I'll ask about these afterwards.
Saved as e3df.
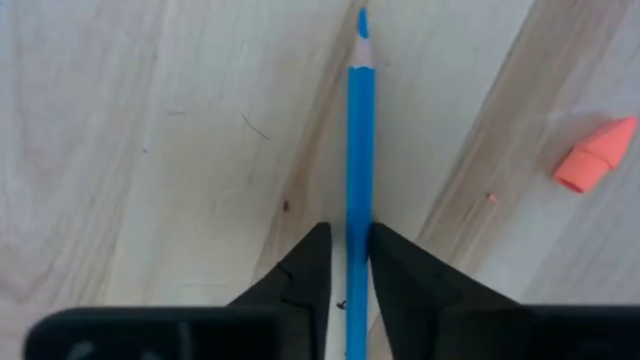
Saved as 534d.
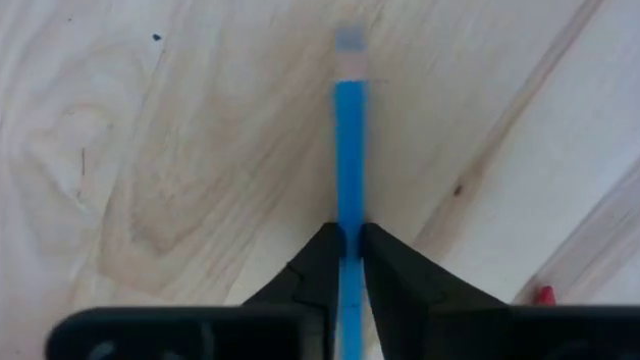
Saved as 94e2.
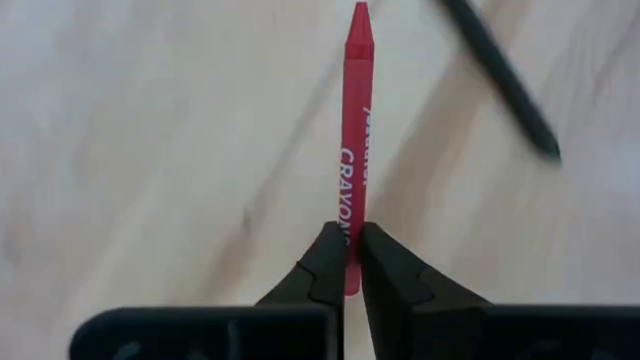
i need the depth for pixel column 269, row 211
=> Roughly 0.148 meters from the viewpoint.
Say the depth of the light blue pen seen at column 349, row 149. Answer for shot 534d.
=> Close to 0.096 meters.
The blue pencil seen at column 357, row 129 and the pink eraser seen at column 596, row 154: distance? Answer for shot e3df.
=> Around 0.068 meters, point to point.
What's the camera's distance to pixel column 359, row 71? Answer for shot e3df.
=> Maybe 0.089 meters.
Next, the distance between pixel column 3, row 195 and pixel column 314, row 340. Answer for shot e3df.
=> 0.105 meters
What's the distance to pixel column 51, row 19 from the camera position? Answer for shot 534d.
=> Maybe 0.084 meters.
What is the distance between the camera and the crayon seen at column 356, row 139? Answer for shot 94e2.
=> Around 0.092 meters.
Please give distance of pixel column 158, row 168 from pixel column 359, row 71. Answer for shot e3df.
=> roughly 0.064 meters
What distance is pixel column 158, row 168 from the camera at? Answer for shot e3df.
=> Roughly 0.098 meters.
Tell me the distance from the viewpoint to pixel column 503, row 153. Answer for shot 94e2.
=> Looks like 0.153 meters.
